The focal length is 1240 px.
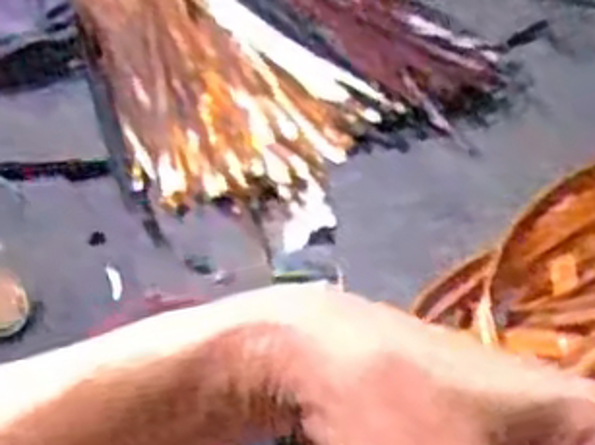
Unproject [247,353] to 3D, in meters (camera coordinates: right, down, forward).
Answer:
(-0.015, 0.039, 0.372)

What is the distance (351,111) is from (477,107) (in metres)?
0.100

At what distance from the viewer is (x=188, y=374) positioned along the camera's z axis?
37.3cm

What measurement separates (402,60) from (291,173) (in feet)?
0.463

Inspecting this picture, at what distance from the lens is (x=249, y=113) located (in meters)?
0.995

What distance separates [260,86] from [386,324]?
68.6cm

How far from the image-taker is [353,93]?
0.988 metres

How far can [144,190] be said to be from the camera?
94.9 centimetres

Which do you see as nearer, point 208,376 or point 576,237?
point 208,376

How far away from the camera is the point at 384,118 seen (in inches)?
38.57

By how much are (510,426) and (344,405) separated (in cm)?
4.8

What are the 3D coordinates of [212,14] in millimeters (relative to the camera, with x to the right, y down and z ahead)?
(-79, -192, 1130)

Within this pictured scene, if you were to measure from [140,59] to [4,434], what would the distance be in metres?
0.780

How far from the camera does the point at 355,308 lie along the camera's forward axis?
1.236ft

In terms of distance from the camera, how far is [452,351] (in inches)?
14.55

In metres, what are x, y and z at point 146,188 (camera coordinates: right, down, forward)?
(-0.117, -0.026, 0.953)

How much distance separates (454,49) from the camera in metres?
1.007

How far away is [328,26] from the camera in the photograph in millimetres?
1076

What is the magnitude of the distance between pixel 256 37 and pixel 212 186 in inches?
8.58
